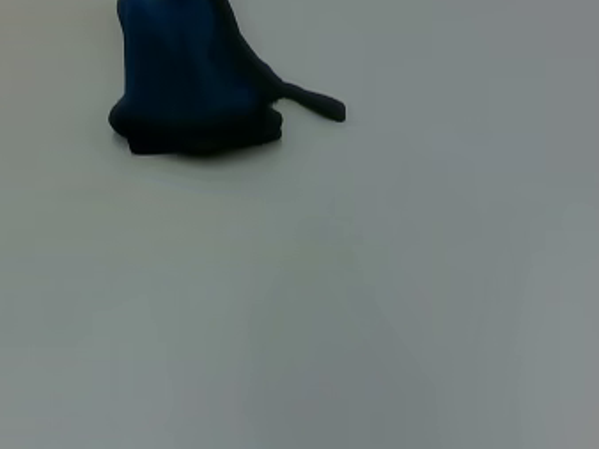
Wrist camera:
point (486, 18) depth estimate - 65.7 cm
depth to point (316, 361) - 52.4 cm
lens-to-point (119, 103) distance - 59.4 cm
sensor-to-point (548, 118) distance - 61.6 cm
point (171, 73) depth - 60.4 cm
